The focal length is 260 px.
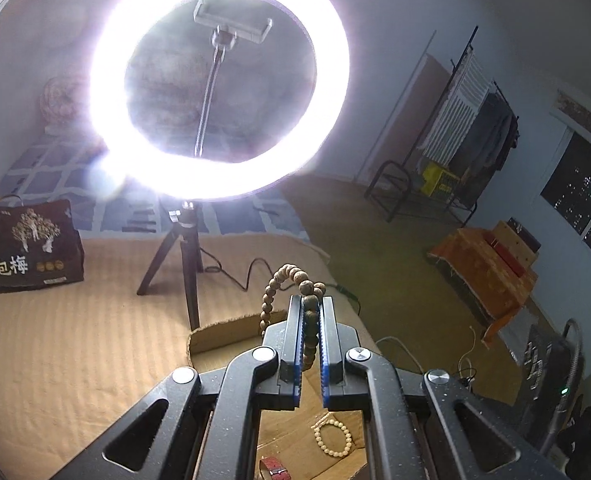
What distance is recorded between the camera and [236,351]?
1.161ft

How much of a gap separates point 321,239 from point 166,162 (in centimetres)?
110.1

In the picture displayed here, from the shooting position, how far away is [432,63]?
150.9 centimetres

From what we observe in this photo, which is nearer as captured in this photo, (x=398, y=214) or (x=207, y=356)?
(x=207, y=356)

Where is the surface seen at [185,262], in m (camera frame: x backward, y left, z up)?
(-0.321, 0.148, -0.029)

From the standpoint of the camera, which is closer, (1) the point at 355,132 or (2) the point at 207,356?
(2) the point at 207,356

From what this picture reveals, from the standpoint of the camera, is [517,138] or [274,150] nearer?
[274,150]

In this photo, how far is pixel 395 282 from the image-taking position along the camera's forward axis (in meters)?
1.24

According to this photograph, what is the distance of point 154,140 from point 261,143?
4.48 inches

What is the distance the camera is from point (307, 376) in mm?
350

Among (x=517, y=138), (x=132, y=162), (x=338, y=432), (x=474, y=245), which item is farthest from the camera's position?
(x=517, y=138)

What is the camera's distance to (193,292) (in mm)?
343

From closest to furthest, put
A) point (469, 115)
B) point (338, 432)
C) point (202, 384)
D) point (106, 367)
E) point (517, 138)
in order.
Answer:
point (202, 384), point (106, 367), point (338, 432), point (469, 115), point (517, 138)

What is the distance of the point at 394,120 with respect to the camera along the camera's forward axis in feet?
5.96

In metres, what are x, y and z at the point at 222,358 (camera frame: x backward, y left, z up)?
(-0.338, 0.109, -0.173)

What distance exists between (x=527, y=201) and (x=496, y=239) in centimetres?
114.4

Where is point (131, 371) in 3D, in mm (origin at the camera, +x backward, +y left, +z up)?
(-267, 230, -180)

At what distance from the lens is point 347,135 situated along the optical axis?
1806 mm

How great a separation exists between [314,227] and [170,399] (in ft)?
4.37

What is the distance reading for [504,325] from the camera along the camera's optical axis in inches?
41.32

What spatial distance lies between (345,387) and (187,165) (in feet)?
0.83

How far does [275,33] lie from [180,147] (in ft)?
0.48

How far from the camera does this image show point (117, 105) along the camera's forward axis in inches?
6.91
